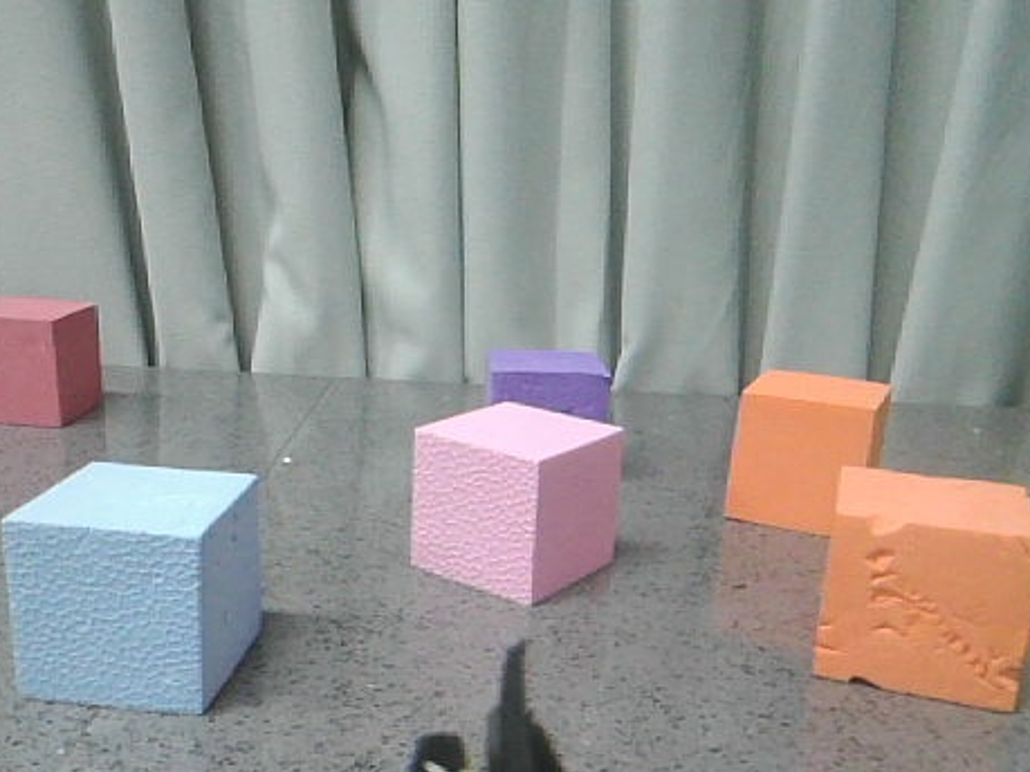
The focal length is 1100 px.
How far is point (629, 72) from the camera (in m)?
0.71
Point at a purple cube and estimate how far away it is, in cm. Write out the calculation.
Pixel: (568, 382)
Opposite edges: (490, 375), (608, 388)
Apparent size = sqrt((608 - 490)^2 + (388 - 375)^2) = 119 px
Real size ≈ 5.9 cm
Depth = focal length * real size / apparent size = 1100 * 5.9 / 119 = 54.5 cm
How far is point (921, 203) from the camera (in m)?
0.73
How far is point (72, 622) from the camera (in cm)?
33.4
